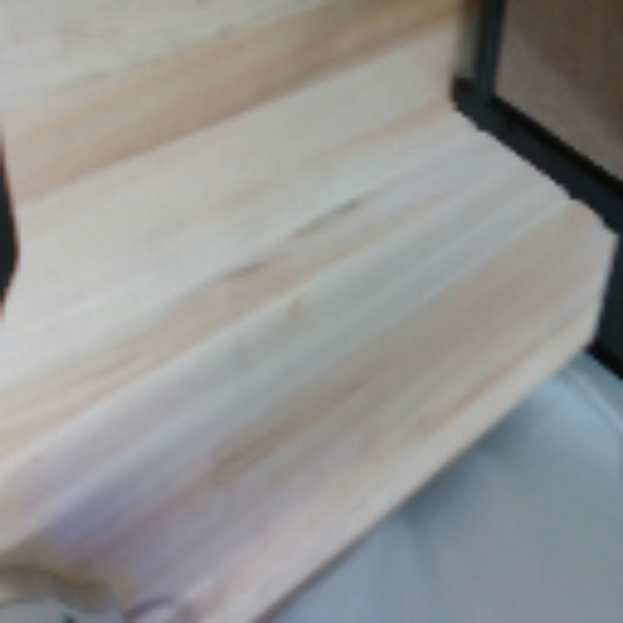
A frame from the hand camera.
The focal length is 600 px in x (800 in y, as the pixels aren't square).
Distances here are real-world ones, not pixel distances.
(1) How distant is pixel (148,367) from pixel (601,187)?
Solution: It's about 0.294 metres.
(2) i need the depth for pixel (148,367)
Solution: Estimated at 0.383 metres.
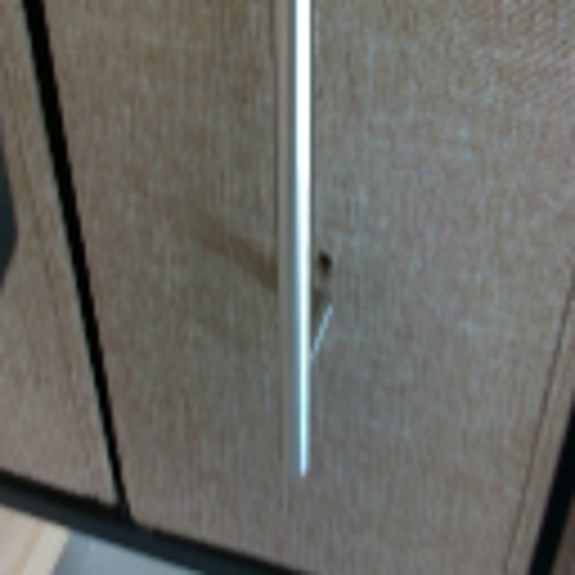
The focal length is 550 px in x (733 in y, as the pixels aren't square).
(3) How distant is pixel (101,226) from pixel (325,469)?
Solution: It's about 0.125 metres.
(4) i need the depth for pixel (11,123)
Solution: Estimated at 0.220 metres.
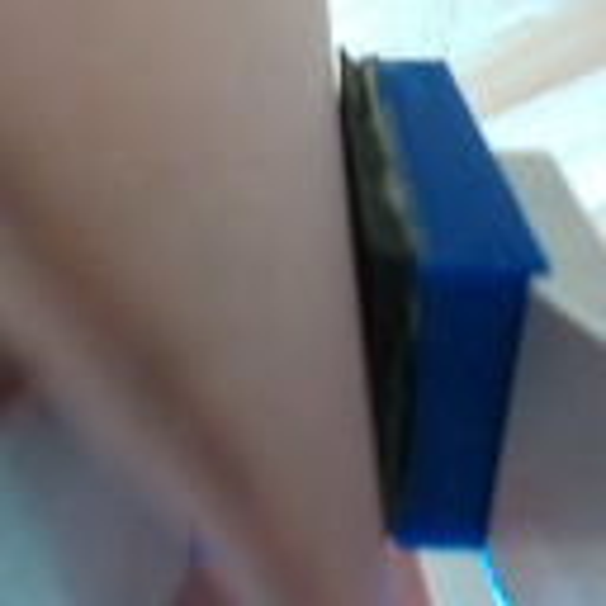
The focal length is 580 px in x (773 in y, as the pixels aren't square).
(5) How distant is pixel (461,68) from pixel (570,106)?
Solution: It's about 0.077 metres.
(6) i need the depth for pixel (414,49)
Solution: Estimated at 0.335 metres.
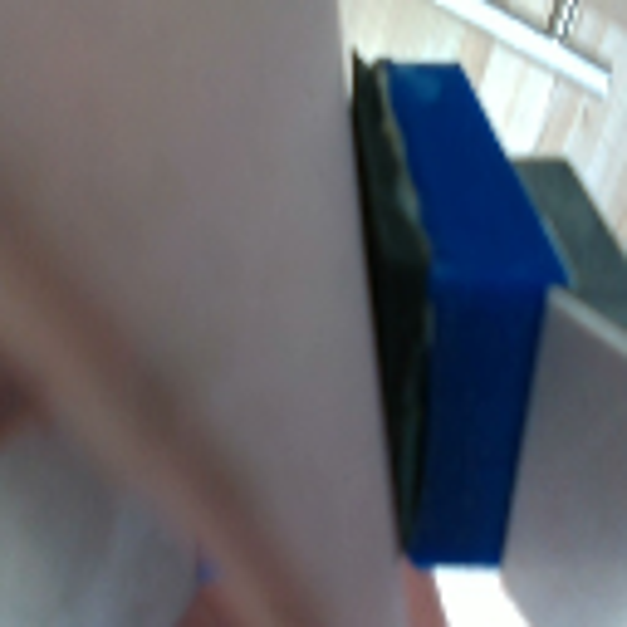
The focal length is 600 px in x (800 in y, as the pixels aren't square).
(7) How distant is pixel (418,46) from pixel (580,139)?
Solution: It's about 0.183 metres.
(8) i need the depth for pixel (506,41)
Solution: Estimated at 0.606 metres.
